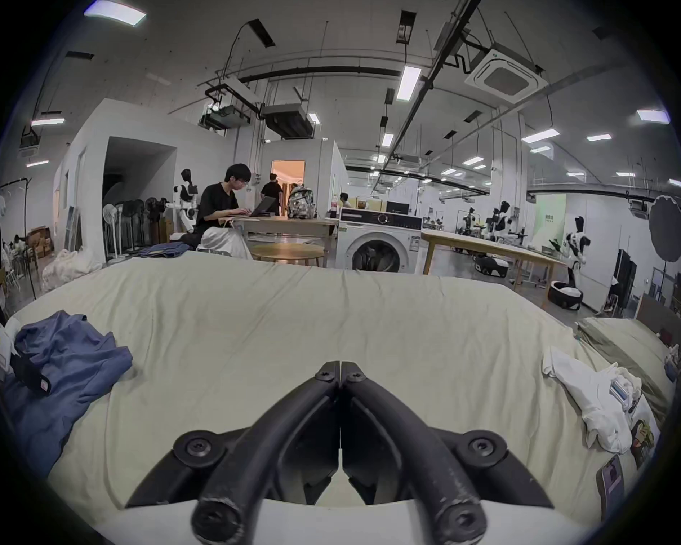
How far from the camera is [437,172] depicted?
7029 mm

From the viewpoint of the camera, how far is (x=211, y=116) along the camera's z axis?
3717 millimetres

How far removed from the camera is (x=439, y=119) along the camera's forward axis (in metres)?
5.95

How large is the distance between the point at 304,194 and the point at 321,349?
1484mm

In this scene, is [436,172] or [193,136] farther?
[436,172]

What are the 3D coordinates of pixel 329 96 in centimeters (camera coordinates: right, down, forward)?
(-38.7, -615.4, 543.3)

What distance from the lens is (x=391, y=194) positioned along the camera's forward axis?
7.57 metres

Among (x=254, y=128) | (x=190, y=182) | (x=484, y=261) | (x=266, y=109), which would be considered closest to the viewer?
(x=190, y=182)

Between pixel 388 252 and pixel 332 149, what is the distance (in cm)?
561.4

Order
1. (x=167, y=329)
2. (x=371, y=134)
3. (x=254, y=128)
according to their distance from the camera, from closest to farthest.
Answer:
1. (x=167, y=329)
2. (x=254, y=128)
3. (x=371, y=134)

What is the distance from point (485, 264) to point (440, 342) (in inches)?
159.98

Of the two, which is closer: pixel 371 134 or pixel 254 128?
pixel 254 128

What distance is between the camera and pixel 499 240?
10.817ft

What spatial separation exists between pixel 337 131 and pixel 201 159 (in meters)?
5.29

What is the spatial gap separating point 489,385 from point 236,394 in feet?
1.40

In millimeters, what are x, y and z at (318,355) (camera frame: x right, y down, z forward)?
(-40, 152, 355)

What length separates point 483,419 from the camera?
20.7cm

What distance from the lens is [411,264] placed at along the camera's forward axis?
4.739ft

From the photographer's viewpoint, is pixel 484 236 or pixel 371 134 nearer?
pixel 484 236

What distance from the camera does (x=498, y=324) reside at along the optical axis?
1.558 ft

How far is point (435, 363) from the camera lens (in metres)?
0.34

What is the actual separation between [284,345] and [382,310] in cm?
28.4

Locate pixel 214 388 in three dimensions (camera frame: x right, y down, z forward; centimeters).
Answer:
(-19.1, 17.5, 24.1)
